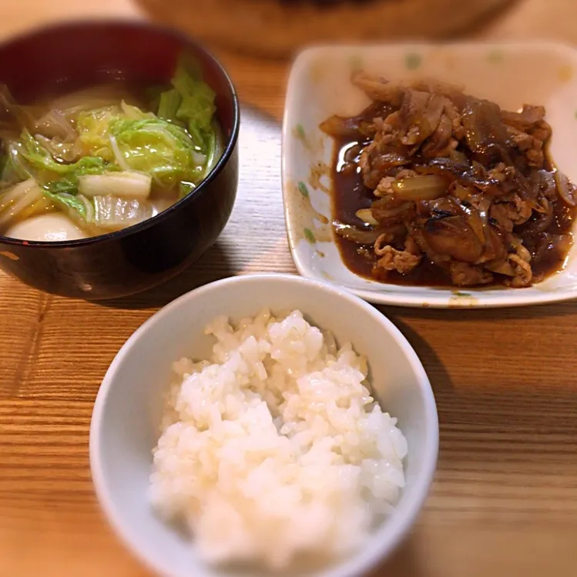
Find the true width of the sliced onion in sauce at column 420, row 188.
0.4 inches.
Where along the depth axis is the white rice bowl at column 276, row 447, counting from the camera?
10.6 inches.
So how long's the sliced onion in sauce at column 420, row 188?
0.9 inches.
